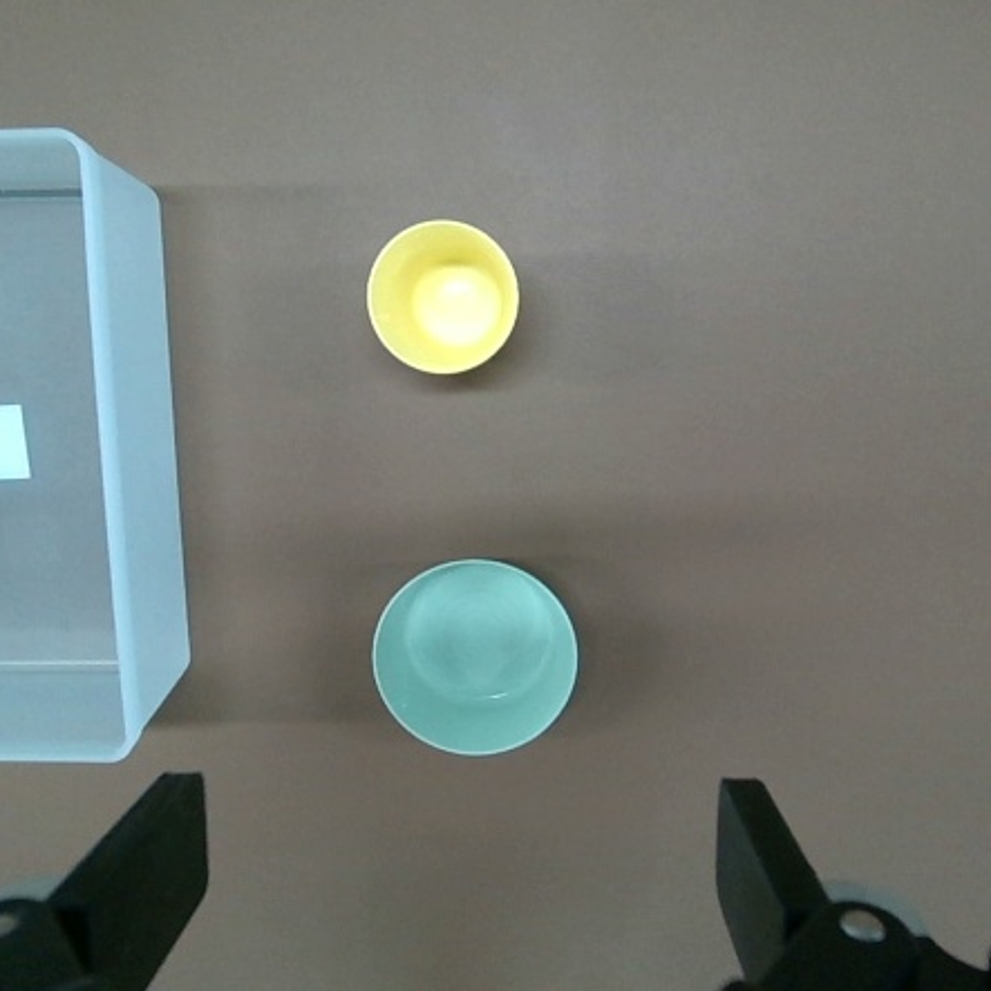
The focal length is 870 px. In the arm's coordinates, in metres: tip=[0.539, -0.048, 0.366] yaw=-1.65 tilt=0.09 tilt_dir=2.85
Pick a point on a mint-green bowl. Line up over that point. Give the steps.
Mint-green bowl: at (477, 654)
Spot straight below the gripper: (516, 460)
Offset right in the image ~ -0.026 m
Offset up in the image ~ -0.125 m
Image right, in the arm's axes = (cos(yaw), sin(yaw)) = (cos(-1.65), sin(-1.65)) = (-0.079, -0.997)
Image up, in the arm's axes = (-sin(yaw), cos(yaw)) = (0.997, -0.079)
Move = offset right * image right + offset up * image up = -0.026 * (-0.079, -0.997) + (-0.125) * (0.997, -0.079) = (-0.123, 0.036) m
Goal = tip + move = (0.539, -0.048) + (-0.123, 0.036) = (0.416, -0.012) m
Length of the move = sqrt((-0.123)**2 + 0.036**2) = 0.128 m
Lined up before the move (within 0.02 m)? 0.128 >= 0.02, so no
